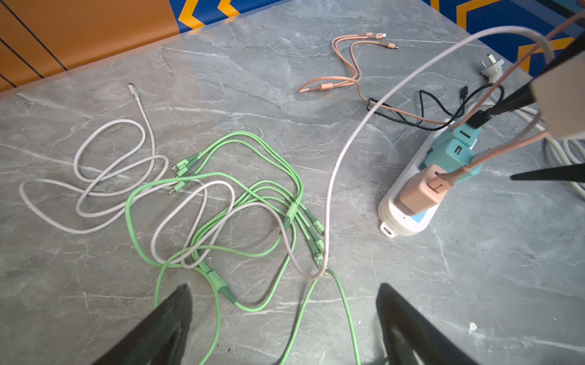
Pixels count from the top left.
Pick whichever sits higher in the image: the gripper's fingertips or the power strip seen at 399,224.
the power strip seen at 399,224

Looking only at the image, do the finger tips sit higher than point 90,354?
yes

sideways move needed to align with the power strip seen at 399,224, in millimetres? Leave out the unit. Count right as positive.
+133

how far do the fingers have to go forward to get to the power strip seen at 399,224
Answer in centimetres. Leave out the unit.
12.9

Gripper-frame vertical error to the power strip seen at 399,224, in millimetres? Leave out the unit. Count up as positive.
-66

